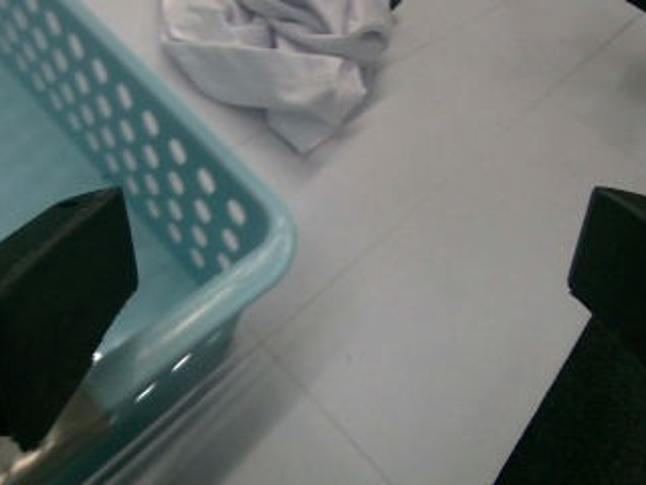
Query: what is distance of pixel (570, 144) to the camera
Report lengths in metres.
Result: approx. 0.320m
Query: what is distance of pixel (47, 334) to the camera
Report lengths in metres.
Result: approx. 0.063m
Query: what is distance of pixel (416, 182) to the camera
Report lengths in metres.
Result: approx. 0.260m
